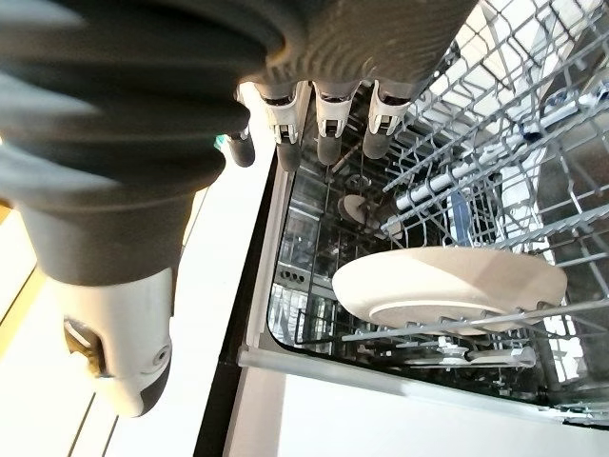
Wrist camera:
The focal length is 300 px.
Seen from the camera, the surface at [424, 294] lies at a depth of 21 cm.
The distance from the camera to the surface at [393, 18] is 6 cm.
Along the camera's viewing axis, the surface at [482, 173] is 31 cm out.
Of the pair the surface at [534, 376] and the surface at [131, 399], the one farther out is the surface at [534, 376].
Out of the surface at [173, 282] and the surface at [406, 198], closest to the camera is the surface at [173, 282].
